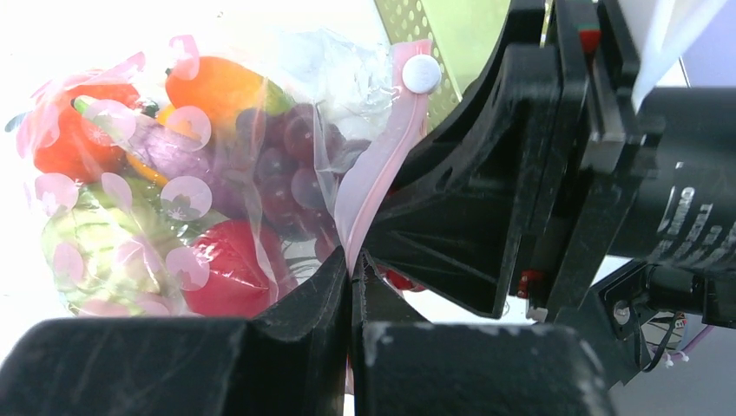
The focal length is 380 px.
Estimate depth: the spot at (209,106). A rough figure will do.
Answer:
about 7in
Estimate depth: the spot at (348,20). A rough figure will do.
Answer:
about 15in
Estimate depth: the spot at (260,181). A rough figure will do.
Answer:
about 8in
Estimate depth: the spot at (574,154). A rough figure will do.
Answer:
about 4in
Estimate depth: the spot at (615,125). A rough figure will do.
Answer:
about 3in
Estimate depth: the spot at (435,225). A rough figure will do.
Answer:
about 6in
